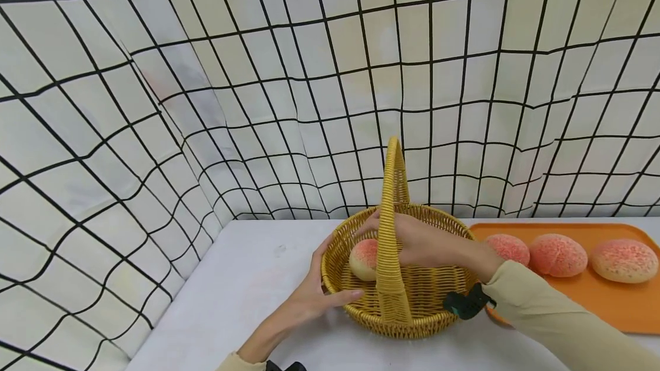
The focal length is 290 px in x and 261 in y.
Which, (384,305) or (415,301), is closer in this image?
(384,305)

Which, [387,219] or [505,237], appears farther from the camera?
[505,237]

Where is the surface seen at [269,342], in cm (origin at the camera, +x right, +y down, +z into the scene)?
(-7.5, 22.1, 37.6)

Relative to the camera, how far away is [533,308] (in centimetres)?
26.4

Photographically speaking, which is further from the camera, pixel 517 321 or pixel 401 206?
pixel 401 206

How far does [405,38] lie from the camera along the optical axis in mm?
421

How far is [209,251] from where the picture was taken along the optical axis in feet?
2.08

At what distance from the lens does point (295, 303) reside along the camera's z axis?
1.335 ft

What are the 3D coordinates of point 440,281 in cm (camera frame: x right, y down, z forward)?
(18.8, 18.1, 47.1)

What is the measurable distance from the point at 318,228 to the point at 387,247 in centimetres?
39.4

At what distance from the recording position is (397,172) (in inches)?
19.17

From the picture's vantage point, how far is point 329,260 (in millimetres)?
481

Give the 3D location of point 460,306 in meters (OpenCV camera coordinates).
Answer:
(0.156, 0.161, 0.330)

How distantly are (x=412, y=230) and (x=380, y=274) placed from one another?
0.09m

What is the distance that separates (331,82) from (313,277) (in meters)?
0.35

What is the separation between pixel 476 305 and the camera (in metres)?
0.32

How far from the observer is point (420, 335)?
15.98 inches

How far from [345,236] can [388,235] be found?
26.3 centimetres

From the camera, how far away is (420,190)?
2.031ft

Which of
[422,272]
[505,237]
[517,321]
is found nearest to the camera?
[517,321]

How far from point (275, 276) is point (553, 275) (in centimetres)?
47.9

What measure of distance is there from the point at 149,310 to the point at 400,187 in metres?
0.47

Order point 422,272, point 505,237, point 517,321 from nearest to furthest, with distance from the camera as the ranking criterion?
point 517,321, point 505,237, point 422,272
